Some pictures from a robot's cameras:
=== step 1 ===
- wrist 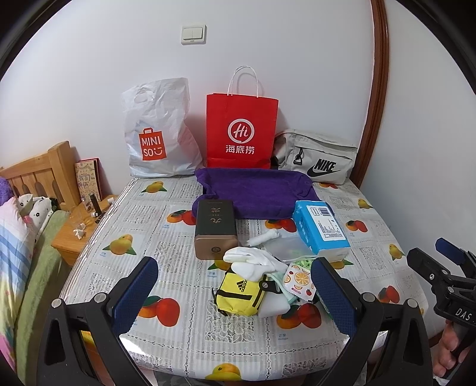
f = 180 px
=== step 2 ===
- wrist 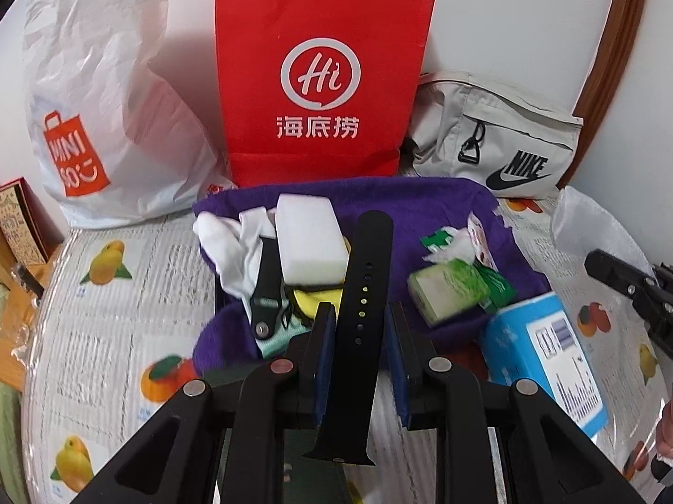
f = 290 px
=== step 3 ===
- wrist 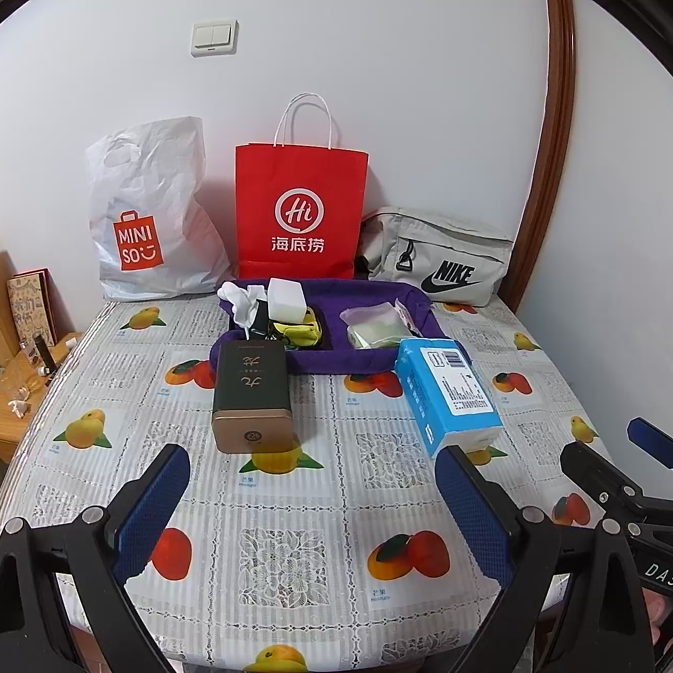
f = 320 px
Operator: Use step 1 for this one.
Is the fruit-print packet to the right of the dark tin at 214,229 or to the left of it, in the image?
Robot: Right
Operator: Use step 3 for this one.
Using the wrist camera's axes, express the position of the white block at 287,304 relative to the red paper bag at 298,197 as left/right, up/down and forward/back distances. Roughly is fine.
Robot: Left: 12 millimeters, down: 204 millimeters, back: 56 millimeters
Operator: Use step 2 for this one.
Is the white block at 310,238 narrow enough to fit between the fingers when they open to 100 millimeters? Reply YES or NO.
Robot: YES
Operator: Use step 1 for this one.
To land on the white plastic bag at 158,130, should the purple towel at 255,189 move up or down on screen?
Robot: Up
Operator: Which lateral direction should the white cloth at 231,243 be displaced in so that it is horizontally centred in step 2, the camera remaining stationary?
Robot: Right
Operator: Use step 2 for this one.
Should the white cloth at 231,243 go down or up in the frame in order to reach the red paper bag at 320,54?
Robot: Up
